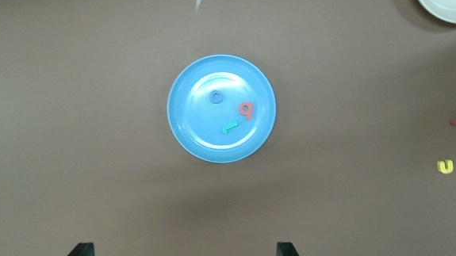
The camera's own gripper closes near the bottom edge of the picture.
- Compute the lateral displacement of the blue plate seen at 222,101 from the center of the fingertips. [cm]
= right by 4
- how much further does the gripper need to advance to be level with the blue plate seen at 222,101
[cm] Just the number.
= 42
